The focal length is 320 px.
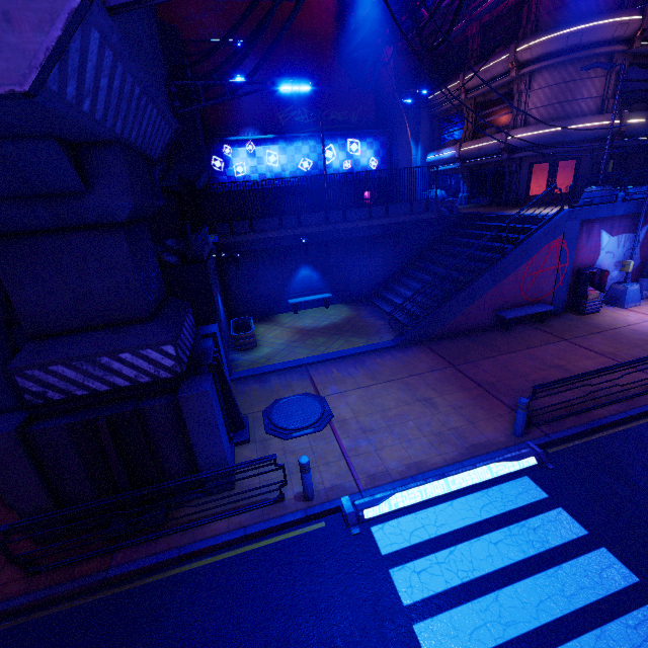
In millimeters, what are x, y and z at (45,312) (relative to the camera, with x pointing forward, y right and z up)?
(6062, -5219, 218)

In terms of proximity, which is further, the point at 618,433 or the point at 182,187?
the point at 182,187

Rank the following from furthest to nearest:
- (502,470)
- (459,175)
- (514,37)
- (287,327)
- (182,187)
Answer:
(459,175) > (514,37) > (287,327) > (182,187) > (502,470)

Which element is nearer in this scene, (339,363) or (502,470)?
(502,470)

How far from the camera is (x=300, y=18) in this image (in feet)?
65.5

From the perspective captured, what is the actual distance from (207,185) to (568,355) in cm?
2139

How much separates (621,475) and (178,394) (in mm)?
9618

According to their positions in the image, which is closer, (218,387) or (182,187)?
(218,387)

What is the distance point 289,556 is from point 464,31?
34381 millimetres

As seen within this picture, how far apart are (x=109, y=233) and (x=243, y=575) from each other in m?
6.70

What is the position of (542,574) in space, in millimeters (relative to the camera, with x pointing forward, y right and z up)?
(5484, 3693, -4242)

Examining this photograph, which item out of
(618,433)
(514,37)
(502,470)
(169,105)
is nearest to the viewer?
(169,105)

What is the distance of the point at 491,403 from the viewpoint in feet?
31.2

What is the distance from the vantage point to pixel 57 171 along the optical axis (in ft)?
16.5

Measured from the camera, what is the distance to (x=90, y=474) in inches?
260

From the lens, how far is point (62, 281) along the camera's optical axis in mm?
5973

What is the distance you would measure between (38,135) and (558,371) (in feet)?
45.7

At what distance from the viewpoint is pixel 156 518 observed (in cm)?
677

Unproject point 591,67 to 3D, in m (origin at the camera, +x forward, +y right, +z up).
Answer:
(14.34, 11.86, 11.36)

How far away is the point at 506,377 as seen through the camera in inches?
421

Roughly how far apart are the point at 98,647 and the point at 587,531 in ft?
28.3

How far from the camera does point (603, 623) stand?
482 cm

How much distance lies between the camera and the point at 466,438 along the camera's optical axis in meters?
8.28
